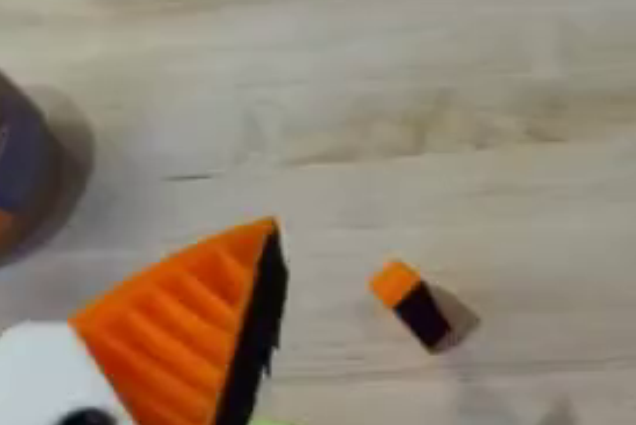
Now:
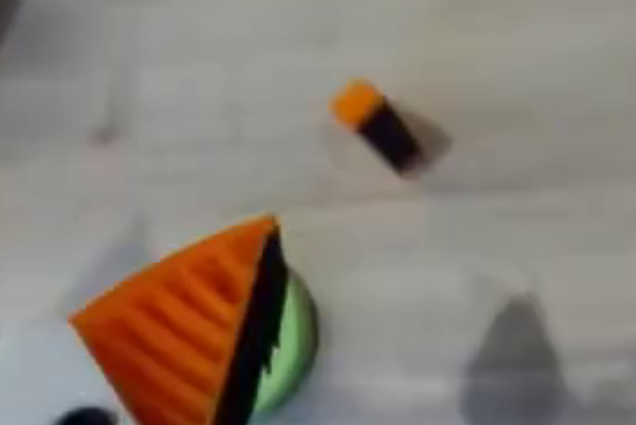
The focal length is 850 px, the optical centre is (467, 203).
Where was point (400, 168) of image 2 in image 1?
[430, 344]
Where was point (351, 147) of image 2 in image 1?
[385, 323]
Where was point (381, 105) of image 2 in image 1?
[417, 285]
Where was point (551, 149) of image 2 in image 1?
[574, 330]
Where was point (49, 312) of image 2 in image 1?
out of view
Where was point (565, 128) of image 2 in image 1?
[587, 310]
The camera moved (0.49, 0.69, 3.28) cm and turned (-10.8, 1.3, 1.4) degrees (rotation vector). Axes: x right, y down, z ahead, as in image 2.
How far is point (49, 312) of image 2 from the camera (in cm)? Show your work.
In image 1: out of view, so can't triangulate
Estimated depth ~ 45.0 cm
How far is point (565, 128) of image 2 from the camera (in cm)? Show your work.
In image 1: (587, 310)
Lens distortion: small
Corrected for the turn = (587, 310) rotated by (10.8, -1.3, -1.4) degrees = (567, 146)
Disparity in y = 146 - 128 = 18 px
Pixels from centre = 146 - 203 = -57 px
Depth = (focal length * move down - pixels from centre * move ahead) / disparity = (850 * 0.69 - (-57) * 3.28) / 18 = (586.5 - (-186.96)) / 18 = 773.46 / 18 = 43.0 cm
